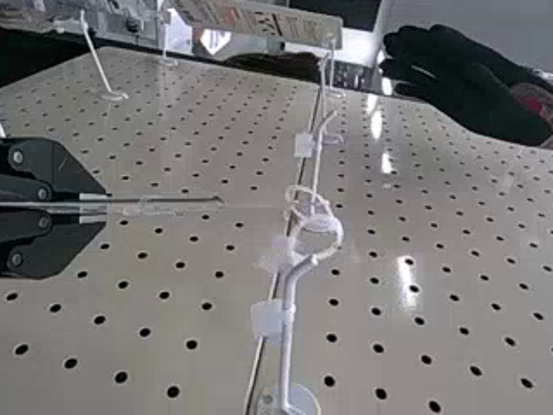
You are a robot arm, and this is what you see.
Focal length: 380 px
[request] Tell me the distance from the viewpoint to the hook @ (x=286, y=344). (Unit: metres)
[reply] 0.166 metres.
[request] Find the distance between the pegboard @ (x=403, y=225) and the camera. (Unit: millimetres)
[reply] 343 millimetres.
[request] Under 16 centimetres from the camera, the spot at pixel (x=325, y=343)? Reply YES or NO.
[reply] NO.
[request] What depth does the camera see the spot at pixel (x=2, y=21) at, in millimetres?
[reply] 426 millimetres.
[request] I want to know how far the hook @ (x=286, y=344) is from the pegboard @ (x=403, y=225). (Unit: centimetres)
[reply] 21.3 centimetres.
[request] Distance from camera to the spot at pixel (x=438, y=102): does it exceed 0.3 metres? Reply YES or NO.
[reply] YES.
